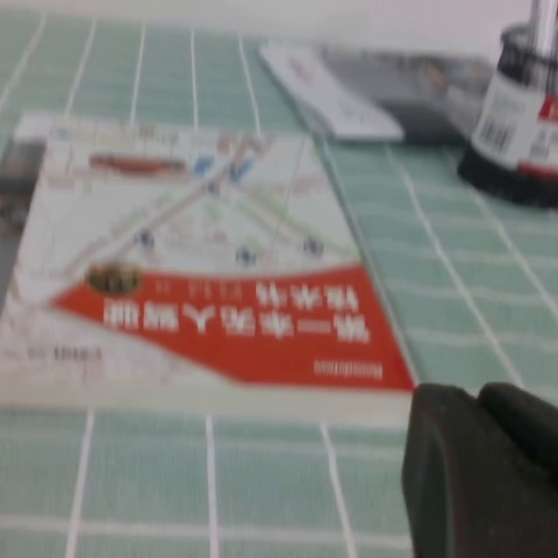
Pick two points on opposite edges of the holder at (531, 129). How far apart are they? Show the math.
Real size ≈ 12.2 cm
Edges: (517, 24), (517, 202)
Size in pixels = 202 - 24 = 178 px
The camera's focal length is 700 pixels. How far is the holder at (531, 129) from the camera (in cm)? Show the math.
Distance = focal length × real size / size in pixels = 700 × 12.2 / 178 = 48.0 cm
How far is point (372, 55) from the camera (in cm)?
71.8
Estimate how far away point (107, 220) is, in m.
0.383
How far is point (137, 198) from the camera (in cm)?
40.8
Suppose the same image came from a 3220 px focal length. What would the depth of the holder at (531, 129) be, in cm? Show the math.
Distance = focal length × real size / size in pixels = 3220 × 12.2 / 178 = 220.7 cm
